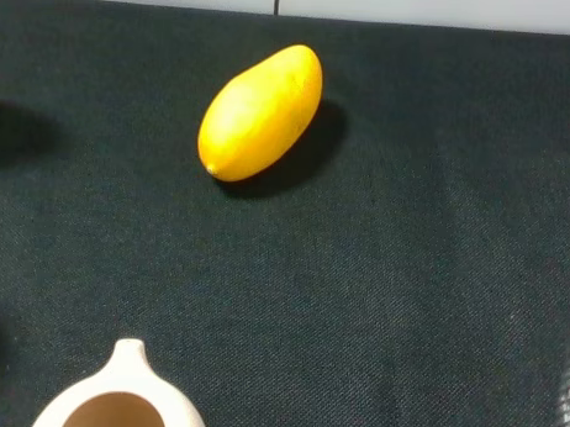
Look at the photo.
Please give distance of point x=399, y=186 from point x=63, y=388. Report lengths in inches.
10.2
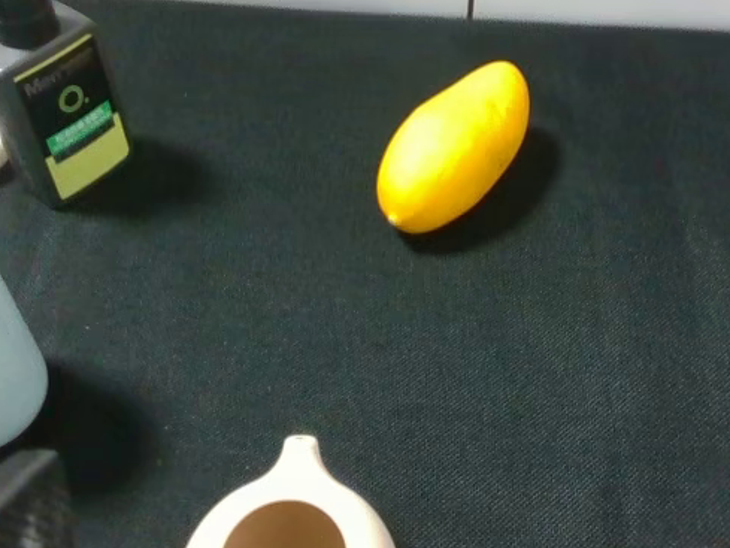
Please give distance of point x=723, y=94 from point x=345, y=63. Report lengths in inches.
9.8
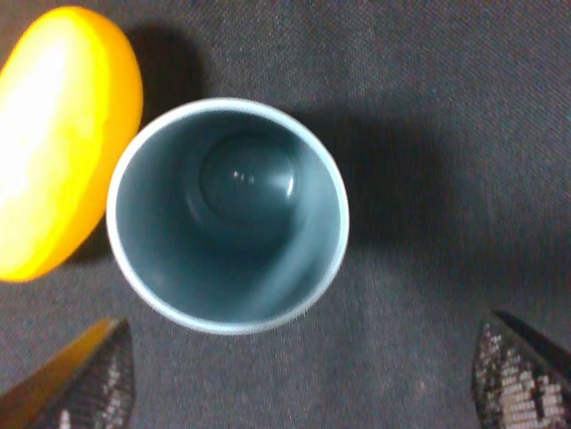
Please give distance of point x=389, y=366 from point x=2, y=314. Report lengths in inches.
7.9
